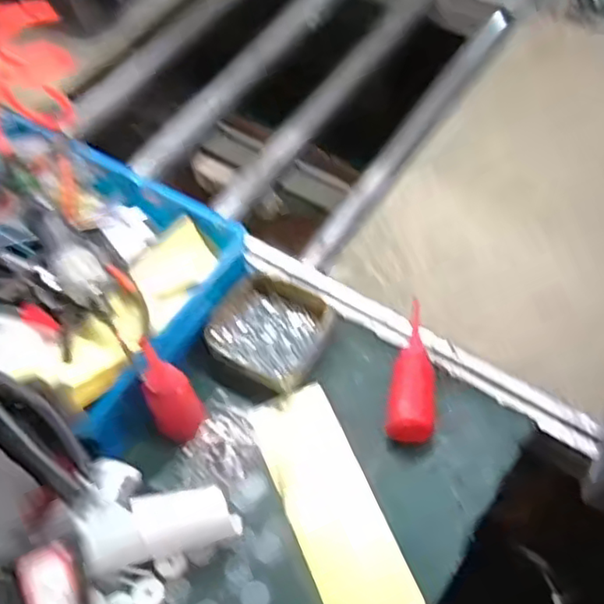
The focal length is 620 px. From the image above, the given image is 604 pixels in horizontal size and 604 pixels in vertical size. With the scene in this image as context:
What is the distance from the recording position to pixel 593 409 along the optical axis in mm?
657

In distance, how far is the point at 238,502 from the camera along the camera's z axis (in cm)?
60.8

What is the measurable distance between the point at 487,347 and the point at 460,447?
144mm

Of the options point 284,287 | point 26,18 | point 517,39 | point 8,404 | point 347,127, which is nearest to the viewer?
point 8,404

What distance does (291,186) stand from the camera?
1.075m

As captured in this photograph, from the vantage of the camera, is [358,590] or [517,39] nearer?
[358,590]

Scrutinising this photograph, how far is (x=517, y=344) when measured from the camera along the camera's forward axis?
27.93 inches

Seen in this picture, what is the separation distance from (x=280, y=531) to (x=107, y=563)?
159 millimetres

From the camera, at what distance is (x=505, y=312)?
0.736 m

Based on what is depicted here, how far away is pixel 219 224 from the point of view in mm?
698

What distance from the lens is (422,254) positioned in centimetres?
78.2

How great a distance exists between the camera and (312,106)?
0.905 metres

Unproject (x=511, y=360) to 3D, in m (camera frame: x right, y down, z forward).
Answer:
(0.247, 0.071, 0.700)

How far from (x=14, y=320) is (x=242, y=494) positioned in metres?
0.300

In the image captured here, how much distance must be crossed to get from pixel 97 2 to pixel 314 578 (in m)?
0.896

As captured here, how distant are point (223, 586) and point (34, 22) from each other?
2.229 feet

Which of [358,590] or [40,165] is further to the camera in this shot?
[40,165]

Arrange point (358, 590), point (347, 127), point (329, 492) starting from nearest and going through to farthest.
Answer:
point (358, 590) → point (329, 492) → point (347, 127)

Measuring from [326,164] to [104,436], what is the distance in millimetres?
816

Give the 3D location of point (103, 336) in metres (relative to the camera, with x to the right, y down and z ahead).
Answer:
(-0.201, 0.039, 0.648)

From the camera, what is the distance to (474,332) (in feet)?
2.376

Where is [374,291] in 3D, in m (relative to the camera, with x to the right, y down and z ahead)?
(0.091, -0.009, 0.748)

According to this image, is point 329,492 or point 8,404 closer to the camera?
point 8,404
